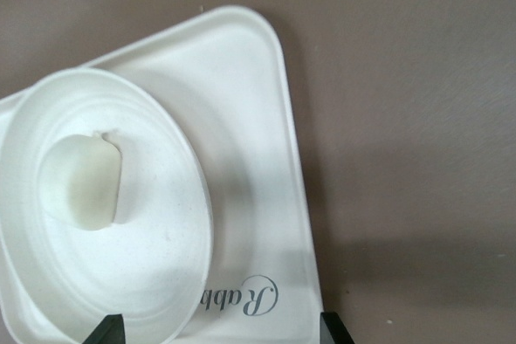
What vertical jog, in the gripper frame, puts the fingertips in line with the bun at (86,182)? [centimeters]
That's 6.3 centimeters up, gripper frame.
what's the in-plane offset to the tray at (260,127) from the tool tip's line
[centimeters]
Just 2.1 centimeters to the right and 9.6 centimeters up.
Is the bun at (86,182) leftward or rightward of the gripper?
For the bun at (86,182), it's left.
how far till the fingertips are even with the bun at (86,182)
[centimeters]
Looks like 5.8 centimeters.
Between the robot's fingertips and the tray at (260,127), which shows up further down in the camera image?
In the camera image, the robot's fingertips appear further down.
